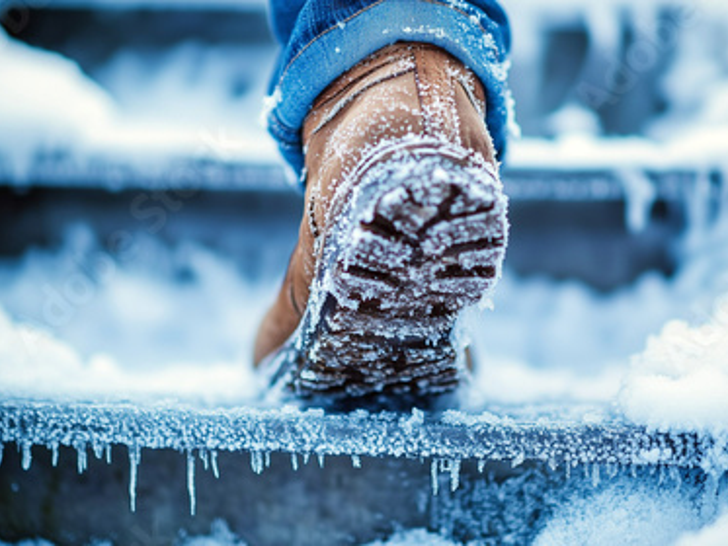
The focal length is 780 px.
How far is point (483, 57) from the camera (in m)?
0.509
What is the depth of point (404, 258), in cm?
43.2
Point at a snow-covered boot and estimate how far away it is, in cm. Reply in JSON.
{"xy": [387, 231], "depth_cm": 42.6}
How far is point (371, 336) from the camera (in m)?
0.480
